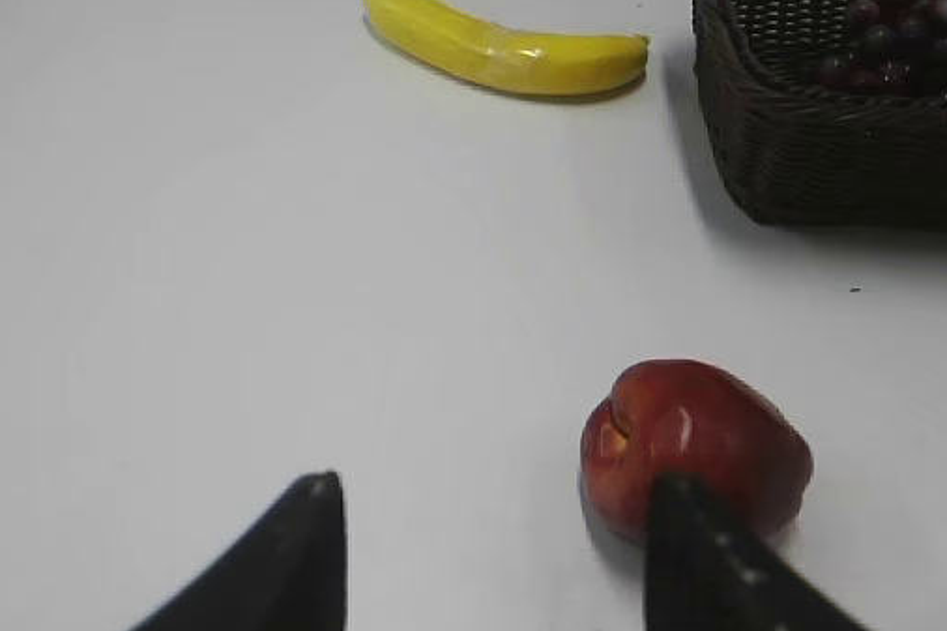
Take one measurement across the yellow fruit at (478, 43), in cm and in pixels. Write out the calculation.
Real size ≈ 16.9 cm
Edges: (369, 20), (636, 76)
Apparent size = √((636 - 369)² + (76 - 20)²) = 273 px
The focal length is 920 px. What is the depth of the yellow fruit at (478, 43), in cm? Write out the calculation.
Distance = focal length × real size / apparent size = 920 × 16.9 / 273 = 57.0 cm
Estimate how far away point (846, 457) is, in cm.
40.9
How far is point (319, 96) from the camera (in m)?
0.544
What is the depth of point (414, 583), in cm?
35.9
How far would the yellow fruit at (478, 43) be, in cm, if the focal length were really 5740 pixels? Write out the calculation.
Distance = focal length × real size / apparent size = 5740 × 16.9 / 273 = 355.3 cm
